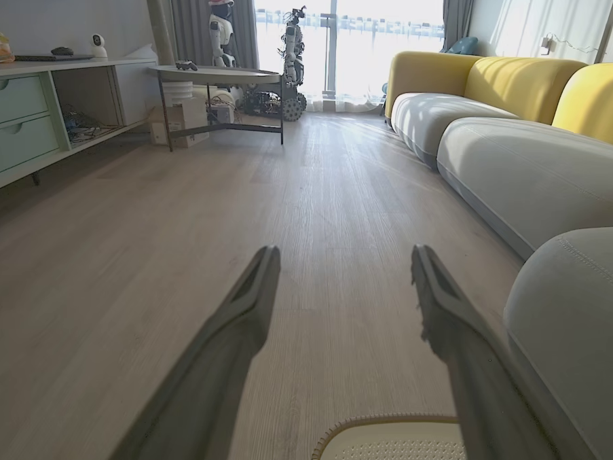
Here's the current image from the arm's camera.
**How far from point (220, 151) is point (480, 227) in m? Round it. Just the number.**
1.6

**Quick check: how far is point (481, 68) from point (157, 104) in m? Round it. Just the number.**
2.2

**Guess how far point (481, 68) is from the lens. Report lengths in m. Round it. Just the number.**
2.3

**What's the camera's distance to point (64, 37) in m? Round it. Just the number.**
1.9

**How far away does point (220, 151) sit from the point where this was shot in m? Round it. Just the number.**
2.1

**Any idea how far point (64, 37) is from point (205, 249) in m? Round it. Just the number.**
1.6

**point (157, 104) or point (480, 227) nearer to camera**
point (480, 227)

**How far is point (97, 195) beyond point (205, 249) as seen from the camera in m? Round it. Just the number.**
0.4

